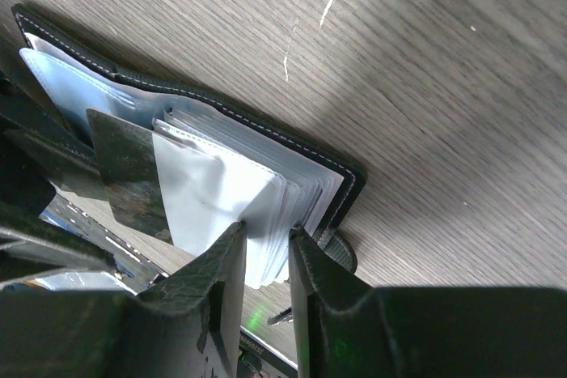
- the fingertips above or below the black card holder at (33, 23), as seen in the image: below
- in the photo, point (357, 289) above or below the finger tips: below
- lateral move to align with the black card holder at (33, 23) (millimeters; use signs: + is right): -90
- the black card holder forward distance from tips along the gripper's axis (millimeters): 54
